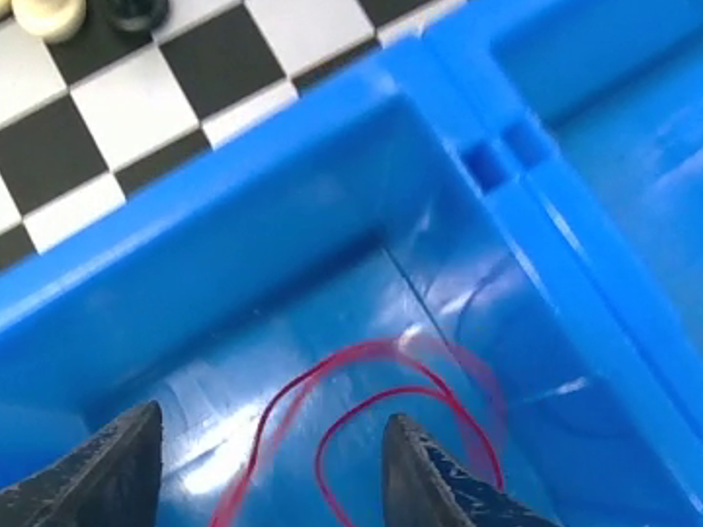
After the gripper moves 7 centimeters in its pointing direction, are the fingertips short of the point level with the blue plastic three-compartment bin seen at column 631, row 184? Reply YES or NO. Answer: YES
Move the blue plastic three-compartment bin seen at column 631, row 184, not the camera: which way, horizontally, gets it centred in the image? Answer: left
